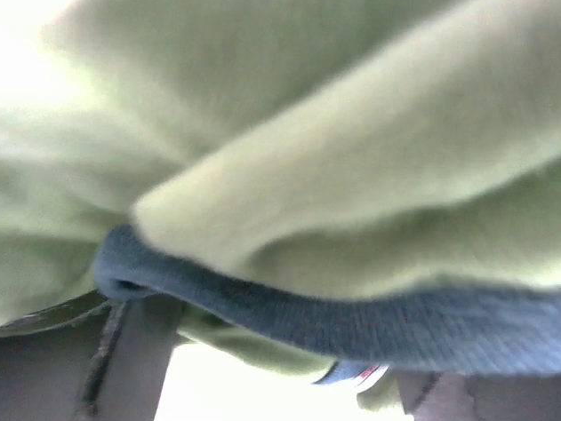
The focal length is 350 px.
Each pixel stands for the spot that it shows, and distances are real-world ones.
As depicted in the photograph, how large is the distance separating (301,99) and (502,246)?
4.8 cm

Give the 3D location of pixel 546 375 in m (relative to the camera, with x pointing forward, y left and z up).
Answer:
(0.055, -0.043, -0.027)

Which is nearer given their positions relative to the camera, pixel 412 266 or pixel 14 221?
pixel 412 266

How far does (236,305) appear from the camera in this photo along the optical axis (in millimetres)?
76

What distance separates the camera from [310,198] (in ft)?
0.229

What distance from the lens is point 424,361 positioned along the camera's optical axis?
0.065 metres

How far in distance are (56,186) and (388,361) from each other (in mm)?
88

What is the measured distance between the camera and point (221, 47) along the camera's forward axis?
71 mm

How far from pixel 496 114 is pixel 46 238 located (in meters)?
0.109

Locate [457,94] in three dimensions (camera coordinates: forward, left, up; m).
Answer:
(0.064, -0.033, 0.022)

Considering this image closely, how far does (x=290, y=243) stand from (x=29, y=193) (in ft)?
0.223

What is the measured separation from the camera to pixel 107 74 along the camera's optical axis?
0.243 feet

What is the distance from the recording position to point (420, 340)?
0.067 m

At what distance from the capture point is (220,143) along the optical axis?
7.7 cm

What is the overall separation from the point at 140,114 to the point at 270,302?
0.051 metres

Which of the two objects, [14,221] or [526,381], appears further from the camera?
[14,221]

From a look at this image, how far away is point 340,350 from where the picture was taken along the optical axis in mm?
70

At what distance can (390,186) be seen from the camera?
0.219 feet

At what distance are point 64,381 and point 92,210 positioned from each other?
0.041m

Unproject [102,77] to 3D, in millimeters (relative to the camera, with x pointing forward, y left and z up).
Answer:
(74, 38, 28)
